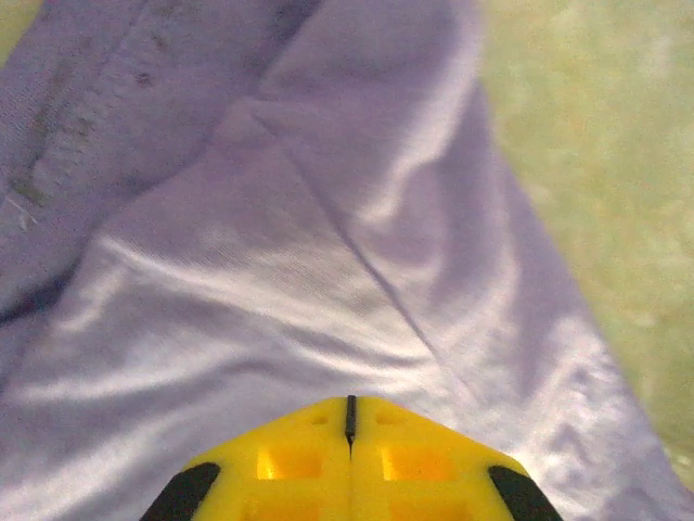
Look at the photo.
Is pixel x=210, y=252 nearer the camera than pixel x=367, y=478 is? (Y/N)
N

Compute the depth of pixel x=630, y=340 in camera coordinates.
Close to 221 millimeters.

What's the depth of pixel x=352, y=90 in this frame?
123 millimeters.

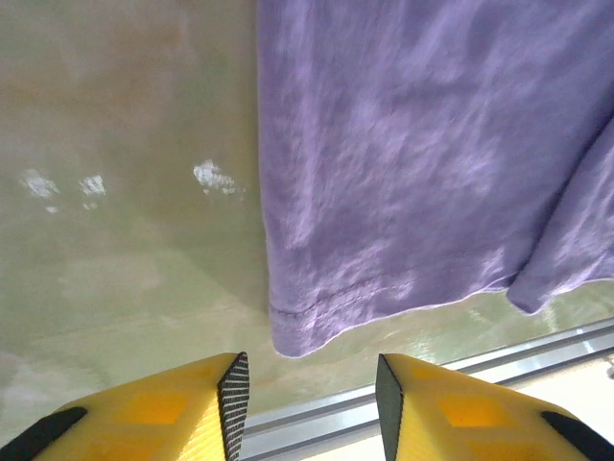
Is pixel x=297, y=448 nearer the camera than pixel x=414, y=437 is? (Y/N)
N

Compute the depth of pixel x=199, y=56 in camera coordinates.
Close to 88 millimeters.

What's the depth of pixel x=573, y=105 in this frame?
134 millimeters.

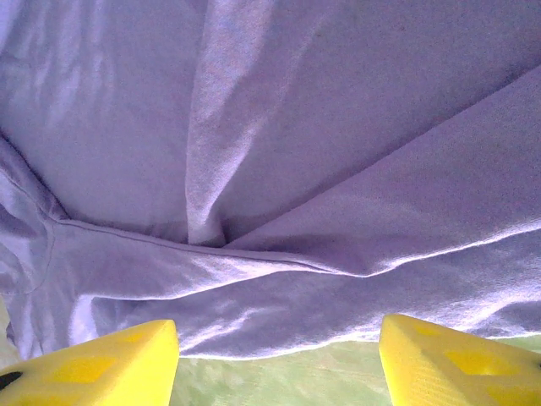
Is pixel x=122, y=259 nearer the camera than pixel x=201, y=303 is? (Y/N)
N

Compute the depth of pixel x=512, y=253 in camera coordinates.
Close to 124 millimeters.

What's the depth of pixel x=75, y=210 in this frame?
259 millimeters.

